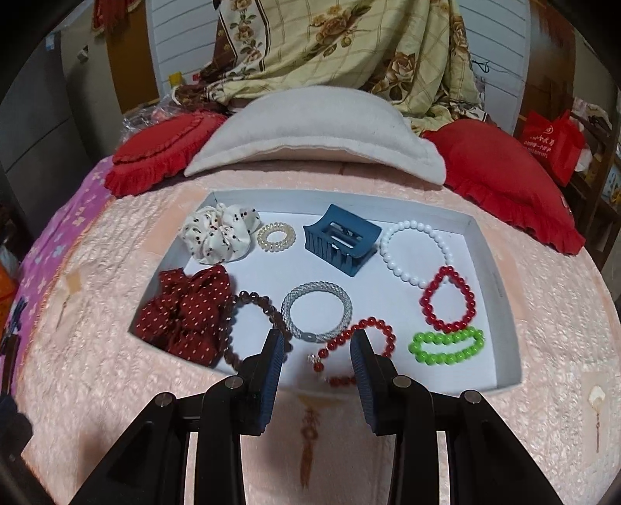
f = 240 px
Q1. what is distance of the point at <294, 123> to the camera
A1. ~30.6 centimetres

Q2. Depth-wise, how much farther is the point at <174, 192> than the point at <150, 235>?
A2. ~5.5 centimetres

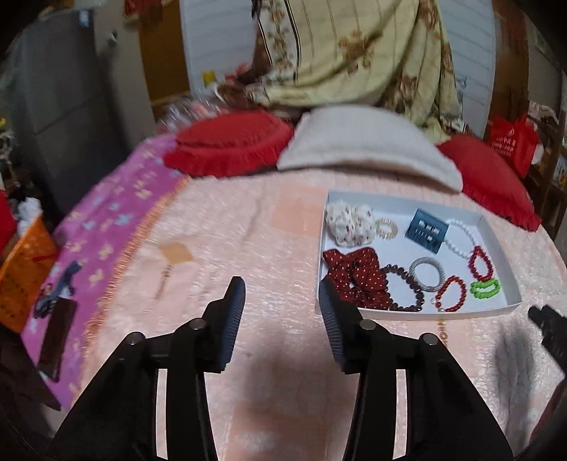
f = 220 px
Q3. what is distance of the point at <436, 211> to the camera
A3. ~33.2 centimetres

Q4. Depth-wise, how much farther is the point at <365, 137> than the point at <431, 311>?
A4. ~18.9 centimetres

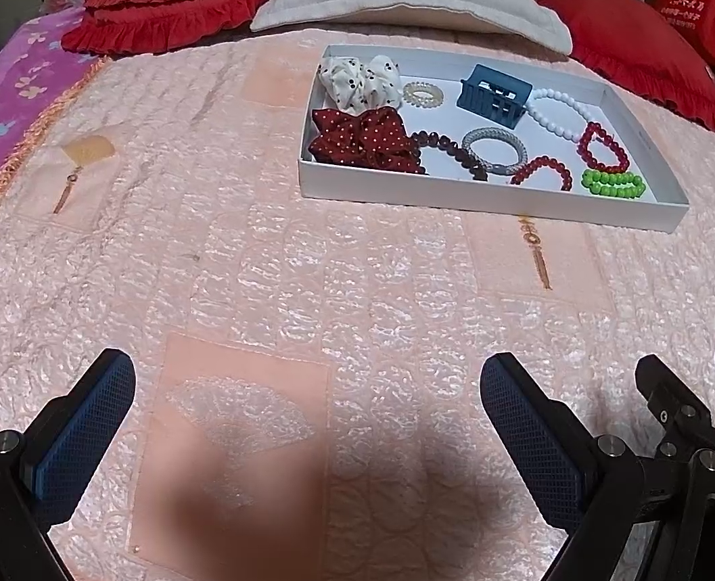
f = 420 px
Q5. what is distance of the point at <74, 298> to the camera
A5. ~23.2 centimetres

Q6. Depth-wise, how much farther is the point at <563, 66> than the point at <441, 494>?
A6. ~26.1 centimetres

